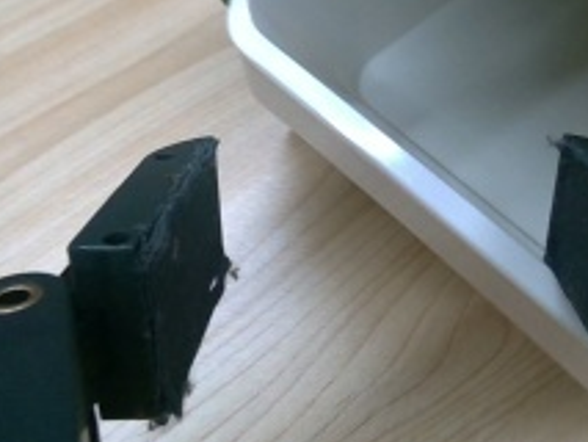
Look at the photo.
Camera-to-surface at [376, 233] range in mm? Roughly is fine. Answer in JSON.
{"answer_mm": 174}

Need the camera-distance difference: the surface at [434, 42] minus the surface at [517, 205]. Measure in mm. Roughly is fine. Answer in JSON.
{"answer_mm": 28}

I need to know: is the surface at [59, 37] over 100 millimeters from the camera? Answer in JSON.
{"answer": true}

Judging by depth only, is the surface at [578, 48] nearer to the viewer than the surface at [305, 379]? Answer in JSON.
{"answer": false}

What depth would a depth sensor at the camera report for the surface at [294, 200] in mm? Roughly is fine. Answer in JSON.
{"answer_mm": 182}

